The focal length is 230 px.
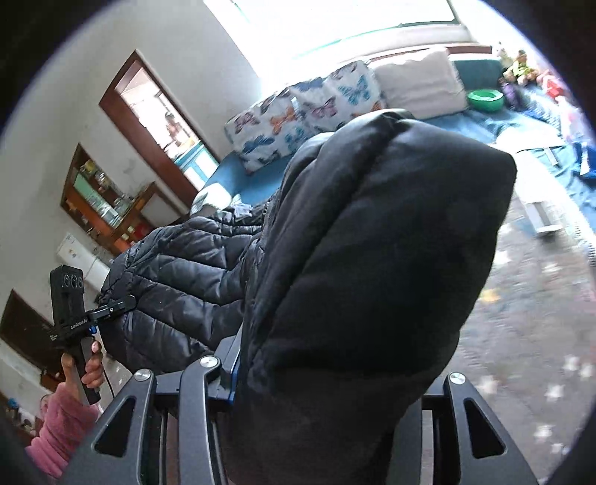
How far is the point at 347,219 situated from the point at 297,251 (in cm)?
1.7

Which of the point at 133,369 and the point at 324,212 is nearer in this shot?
the point at 324,212

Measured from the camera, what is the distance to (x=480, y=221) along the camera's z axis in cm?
4.3

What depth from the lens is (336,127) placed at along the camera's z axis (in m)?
1.339

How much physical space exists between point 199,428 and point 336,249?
6.1 cm

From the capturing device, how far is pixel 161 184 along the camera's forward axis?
6.836 ft

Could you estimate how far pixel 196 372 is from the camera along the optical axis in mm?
68

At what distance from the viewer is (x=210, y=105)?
4.801ft

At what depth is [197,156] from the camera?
2.760 meters

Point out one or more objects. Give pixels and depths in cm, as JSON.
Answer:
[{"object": "jacket", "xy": [373, 243], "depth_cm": 5.4}, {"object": "doorway", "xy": [156, 116], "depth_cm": 245.1}]

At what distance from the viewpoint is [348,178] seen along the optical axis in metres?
0.060

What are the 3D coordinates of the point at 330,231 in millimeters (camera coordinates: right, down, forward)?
(8, -7, 61)

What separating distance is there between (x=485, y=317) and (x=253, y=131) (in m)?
1.685

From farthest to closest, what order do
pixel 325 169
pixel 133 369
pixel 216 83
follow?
pixel 216 83 > pixel 133 369 > pixel 325 169

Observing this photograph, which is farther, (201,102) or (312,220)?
(201,102)

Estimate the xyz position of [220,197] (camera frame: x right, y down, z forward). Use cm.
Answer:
(-50.4, -37.4, 135.6)

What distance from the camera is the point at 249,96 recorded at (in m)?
1.425

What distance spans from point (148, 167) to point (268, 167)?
58.11 inches
